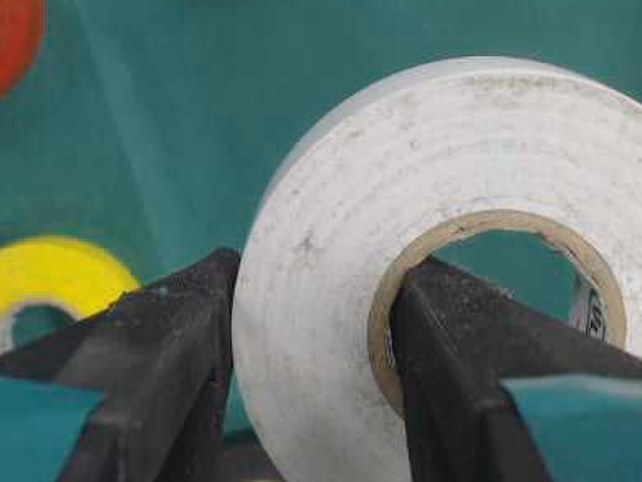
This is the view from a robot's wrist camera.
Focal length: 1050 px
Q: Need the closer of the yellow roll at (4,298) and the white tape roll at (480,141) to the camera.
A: The white tape roll
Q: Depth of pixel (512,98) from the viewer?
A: 13.5 cm
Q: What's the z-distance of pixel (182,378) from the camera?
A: 11.5 cm
